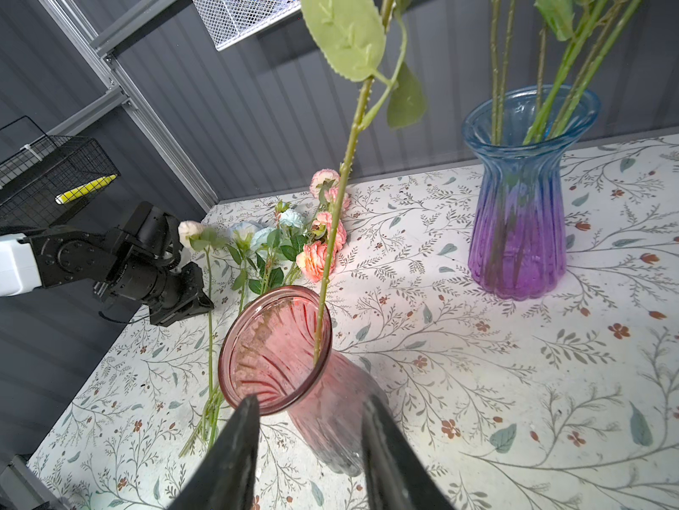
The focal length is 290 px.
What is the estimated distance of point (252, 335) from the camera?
0.246 m

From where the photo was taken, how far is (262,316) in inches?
9.86

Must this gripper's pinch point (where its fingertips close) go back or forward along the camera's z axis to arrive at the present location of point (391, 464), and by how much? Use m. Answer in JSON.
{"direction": "back", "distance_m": 0.022}

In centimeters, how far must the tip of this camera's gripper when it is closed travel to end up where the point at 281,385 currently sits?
17.5

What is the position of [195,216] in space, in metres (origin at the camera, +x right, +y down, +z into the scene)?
(-0.492, -0.123, 0.919)

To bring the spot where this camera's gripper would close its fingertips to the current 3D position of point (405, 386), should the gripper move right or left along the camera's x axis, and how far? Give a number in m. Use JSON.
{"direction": "right", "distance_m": 0.093}

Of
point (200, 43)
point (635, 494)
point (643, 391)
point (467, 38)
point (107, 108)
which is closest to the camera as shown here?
point (635, 494)

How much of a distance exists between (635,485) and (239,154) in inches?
34.35

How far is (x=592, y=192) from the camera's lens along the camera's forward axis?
1.528 feet

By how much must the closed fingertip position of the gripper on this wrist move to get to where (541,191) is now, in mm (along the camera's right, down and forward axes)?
(204, -106, 202)

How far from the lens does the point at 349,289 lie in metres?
0.505

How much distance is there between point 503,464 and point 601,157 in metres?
0.465

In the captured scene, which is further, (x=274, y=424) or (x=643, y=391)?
(x=274, y=424)

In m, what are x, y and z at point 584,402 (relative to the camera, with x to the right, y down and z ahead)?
(0.243, 0.138, 0.317)

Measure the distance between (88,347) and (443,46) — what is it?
3.174ft

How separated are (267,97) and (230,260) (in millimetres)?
371

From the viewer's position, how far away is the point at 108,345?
679 mm

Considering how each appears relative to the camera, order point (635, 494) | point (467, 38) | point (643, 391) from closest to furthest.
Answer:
1. point (635, 494)
2. point (643, 391)
3. point (467, 38)

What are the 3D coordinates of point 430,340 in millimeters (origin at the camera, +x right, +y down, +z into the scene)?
(121, 108, 405)

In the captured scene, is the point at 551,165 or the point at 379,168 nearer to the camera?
the point at 551,165

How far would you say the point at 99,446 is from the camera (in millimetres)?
469

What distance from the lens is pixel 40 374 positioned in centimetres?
55.9

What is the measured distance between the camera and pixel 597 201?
454 millimetres

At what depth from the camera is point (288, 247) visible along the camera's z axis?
57.3cm

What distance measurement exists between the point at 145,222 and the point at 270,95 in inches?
16.42

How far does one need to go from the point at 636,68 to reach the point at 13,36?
3.709 ft

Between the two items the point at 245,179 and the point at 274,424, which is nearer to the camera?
the point at 274,424
